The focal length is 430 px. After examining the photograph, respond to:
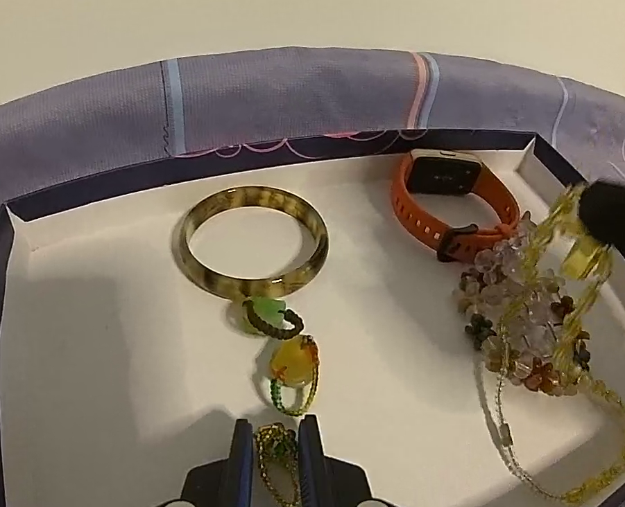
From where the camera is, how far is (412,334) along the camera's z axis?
16.0 centimetres

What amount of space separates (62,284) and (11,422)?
0.067m

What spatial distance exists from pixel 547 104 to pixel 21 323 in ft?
1.372

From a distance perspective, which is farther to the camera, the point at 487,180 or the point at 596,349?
the point at 487,180

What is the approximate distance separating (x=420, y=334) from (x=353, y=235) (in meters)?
0.056

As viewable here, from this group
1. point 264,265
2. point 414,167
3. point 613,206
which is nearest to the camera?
point 613,206

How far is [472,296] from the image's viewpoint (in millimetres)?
168

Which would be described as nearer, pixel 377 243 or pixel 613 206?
pixel 613 206

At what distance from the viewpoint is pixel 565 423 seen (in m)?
0.139

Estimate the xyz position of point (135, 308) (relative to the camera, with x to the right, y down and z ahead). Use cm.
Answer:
(-6.8, 2.0, 15.2)

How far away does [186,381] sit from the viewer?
0.135 metres

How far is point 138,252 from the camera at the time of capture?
6.75 inches

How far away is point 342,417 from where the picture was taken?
0.436 feet

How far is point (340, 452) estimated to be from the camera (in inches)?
4.89

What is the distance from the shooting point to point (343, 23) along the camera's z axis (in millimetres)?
255

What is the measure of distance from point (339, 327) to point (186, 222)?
0.077 meters

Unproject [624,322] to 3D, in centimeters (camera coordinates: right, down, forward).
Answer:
(17.1, 2.8, 18.4)

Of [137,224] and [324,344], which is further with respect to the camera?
[137,224]

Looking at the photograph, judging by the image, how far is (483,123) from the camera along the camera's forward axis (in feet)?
1.039

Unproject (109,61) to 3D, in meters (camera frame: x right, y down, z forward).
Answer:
(-0.115, -0.119, 0.214)

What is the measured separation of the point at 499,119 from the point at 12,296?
355mm

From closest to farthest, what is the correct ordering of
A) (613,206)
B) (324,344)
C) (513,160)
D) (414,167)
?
(613,206)
(324,344)
(414,167)
(513,160)

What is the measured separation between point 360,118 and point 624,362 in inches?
8.56
